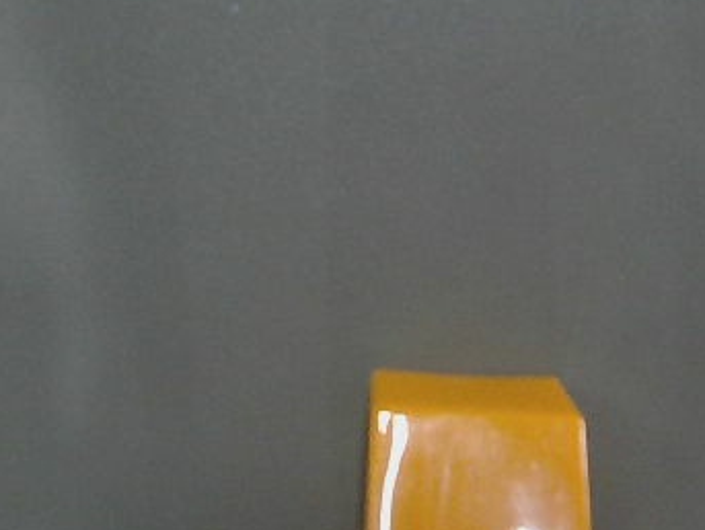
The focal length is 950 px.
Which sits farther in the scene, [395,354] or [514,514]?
[395,354]

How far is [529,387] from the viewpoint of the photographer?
154 millimetres

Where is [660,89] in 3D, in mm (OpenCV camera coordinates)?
(50, -28, 151)

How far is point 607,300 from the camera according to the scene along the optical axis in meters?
0.157

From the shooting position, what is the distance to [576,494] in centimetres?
13.6

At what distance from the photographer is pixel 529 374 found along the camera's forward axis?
0.159 m

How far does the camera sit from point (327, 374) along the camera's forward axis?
159 mm

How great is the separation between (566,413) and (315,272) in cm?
4.6

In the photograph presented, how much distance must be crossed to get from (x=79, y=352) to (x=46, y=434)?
0.015 metres

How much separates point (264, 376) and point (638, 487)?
6.6 cm

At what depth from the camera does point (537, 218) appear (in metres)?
0.155

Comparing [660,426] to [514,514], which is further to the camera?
[660,426]

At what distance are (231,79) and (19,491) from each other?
0.077m

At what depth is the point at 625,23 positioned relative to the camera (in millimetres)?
149

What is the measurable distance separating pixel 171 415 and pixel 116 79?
0.056 meters

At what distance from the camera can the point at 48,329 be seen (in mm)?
158

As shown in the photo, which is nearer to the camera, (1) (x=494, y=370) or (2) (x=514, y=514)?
(2) (x=514, y=514)

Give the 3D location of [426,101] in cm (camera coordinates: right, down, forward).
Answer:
(1.2, -2.6, 15.1)

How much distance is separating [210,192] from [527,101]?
53 mm

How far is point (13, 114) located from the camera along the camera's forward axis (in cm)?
15.2

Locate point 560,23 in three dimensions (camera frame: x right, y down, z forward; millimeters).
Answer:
(33, -39, 149)
